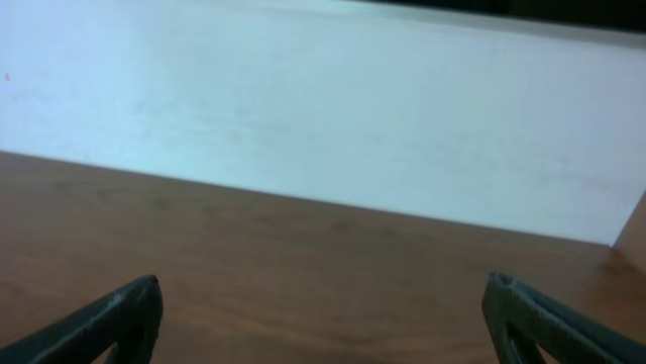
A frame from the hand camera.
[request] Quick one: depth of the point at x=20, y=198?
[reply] I'd estimate 55.5 centimetres.
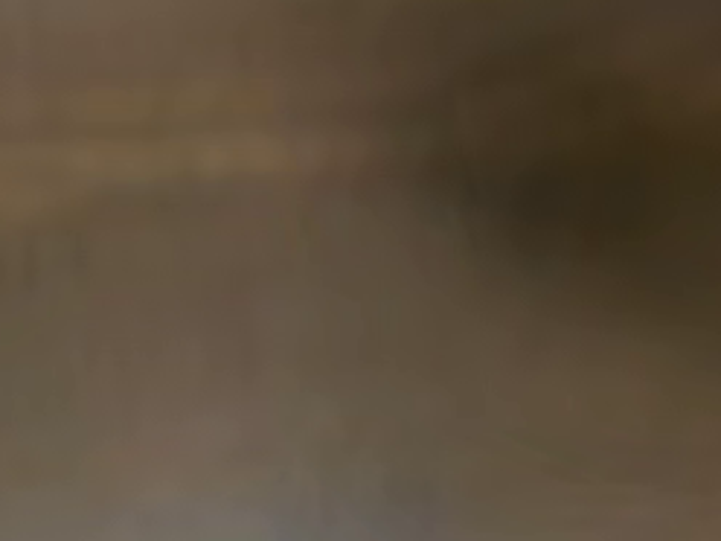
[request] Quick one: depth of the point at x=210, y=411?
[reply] I'd estimate 34.9 centimetres.
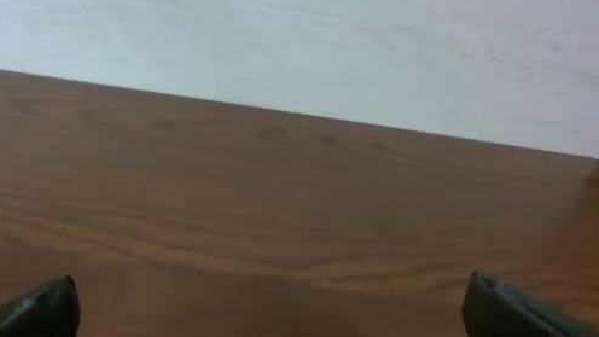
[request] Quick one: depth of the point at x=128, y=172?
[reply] I'd estimate 40.5 centimetres.
